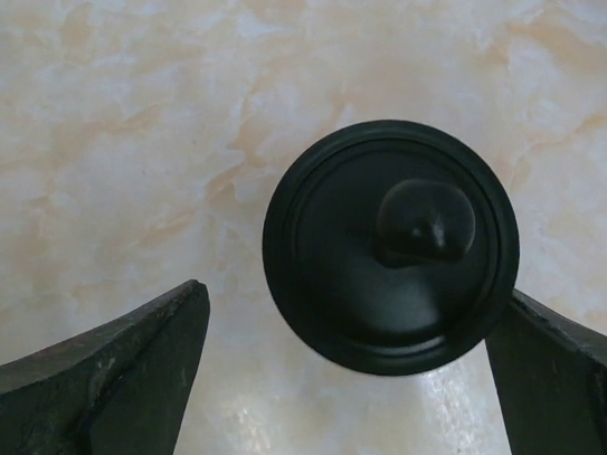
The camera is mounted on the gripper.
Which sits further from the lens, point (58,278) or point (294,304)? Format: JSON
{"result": "point (58,278)"}

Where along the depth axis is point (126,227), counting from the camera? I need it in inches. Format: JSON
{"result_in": 8.9}

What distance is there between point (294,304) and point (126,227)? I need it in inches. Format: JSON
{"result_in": 5.5}

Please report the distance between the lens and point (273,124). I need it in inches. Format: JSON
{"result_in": 9.1}

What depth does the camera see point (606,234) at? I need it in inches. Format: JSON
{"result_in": 8.6}

